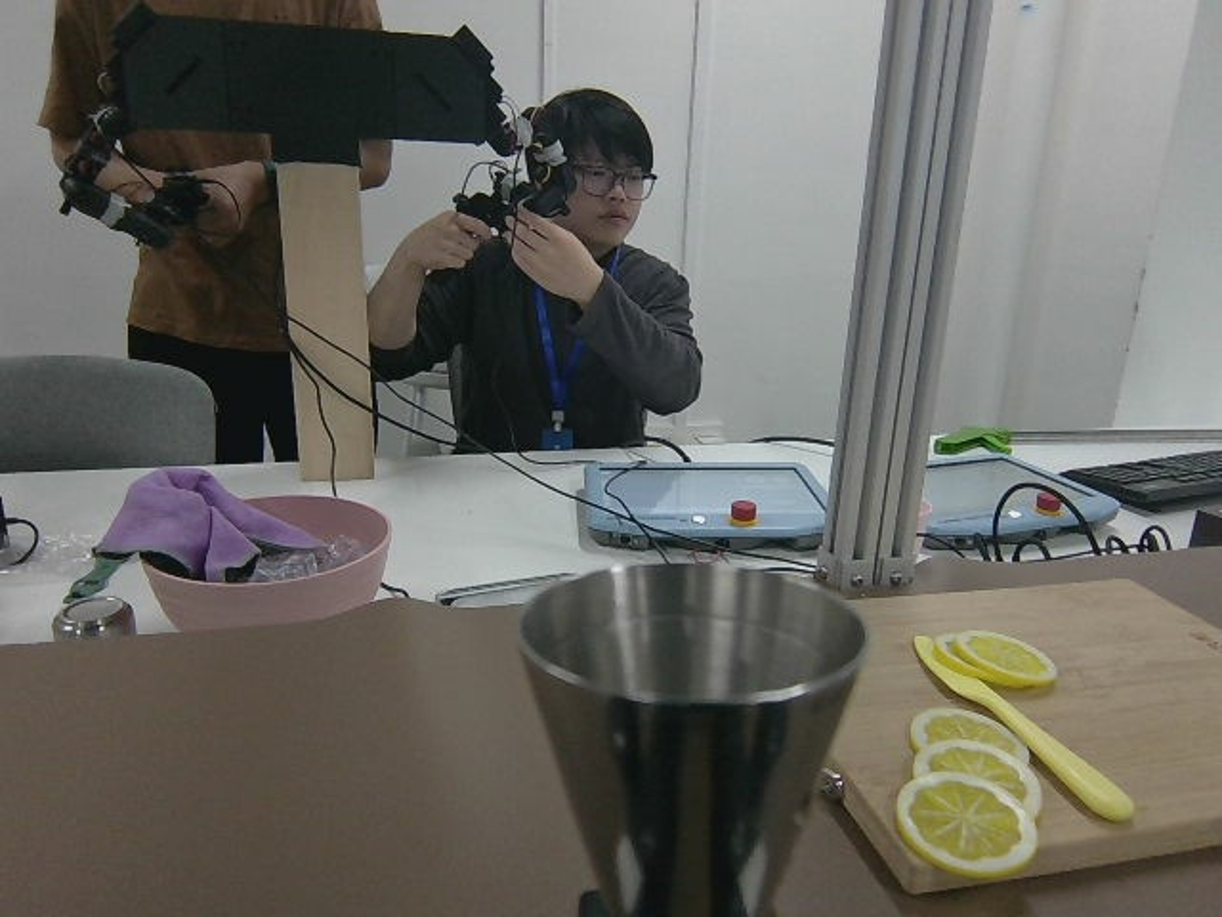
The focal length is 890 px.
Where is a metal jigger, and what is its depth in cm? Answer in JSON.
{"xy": [694, 682], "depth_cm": 14.3}
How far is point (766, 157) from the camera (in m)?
2.534
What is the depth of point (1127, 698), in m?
0.508
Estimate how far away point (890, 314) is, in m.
0.601
